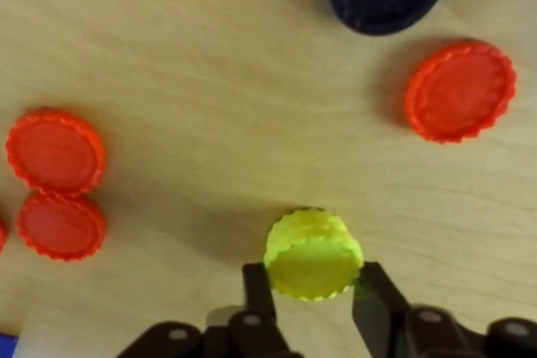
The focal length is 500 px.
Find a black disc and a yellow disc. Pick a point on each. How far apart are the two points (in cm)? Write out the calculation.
Black disc: pixel (380, 7), depth ≈ 13.3 cm
Yellow disc: pixel (313, 260), depth ≈ 15.8 cm
Difference in the image plane ≈ 6.9 cm
Depth difference = 15.8 - 13.3 = 2.5 cm
Distance = √(difference in the image plane² + depth difference²) = √(6.9² + 2.5²) = 7.3 cm
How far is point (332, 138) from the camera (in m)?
0.170
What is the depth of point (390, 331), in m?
0.136
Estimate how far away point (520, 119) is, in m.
0.165
